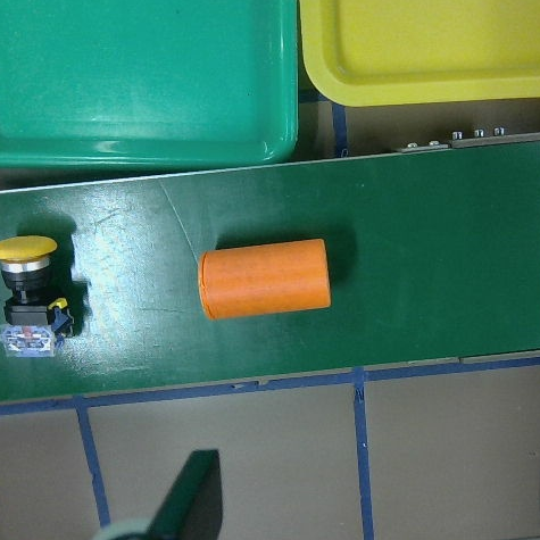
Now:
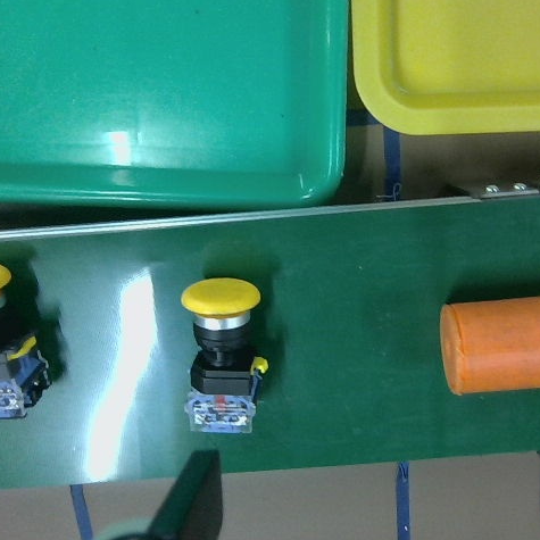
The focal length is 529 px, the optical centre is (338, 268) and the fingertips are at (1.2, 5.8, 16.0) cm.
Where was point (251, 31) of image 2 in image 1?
[222, 26]
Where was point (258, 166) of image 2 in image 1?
[230, 136]
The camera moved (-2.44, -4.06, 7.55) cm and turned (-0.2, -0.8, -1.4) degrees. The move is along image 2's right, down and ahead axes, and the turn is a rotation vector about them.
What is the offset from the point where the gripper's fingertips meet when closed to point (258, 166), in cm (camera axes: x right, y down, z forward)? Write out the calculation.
Match in image 1: (230, 136)
Lens distortion: small
With the camera's turn undone = (230, 136) rotated by (0.2, 0.8, 1.4) degrees = (241, 132)
Parallax in y = 132 - 166 = -34 px
Pixels from centre = 132 - 268 = -136 px
Depth = (focal length × move down - pixels from centre × move ahead) / parallax = (529 × (-4.06) - (-136) × 7.55) / (-34) = (-2147.74 - (-1026.8)) / (-34) = -1120.94 / (-34) = 33.0 cm
Right of the camera = (x - centre x) × depth / focal length = (258 - 338) × 33.0 / 529 = -5.0 cm
Down from the camera = (y - centre y) × depth / focal length = (166 - 268) × 33.0 / 529 = -6.4 cm
From the fingertips = (right, down, depth) - fingertips = (-5.0, -6.4, 33.0) - (1.2, 5.8, 16.0) = (-6.2, -12.2, 17.0) cm
Is that point where the fingertips would close? no
